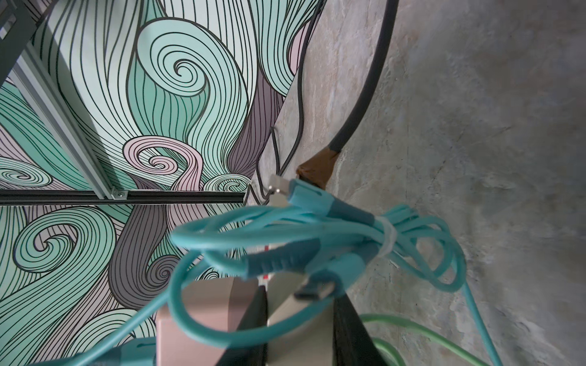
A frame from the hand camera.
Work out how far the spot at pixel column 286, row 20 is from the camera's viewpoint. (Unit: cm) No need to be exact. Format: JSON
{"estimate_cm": 34}
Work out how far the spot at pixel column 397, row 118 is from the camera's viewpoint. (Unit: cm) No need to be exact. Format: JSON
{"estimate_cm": 18}
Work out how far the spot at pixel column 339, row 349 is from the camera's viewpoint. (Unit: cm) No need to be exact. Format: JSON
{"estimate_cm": 7}
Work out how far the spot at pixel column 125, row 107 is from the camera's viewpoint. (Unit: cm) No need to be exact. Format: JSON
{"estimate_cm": 41}
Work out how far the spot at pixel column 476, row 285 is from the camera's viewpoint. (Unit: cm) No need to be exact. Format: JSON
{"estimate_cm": 12}
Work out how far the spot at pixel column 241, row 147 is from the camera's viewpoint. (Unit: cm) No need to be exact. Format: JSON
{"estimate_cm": 57}
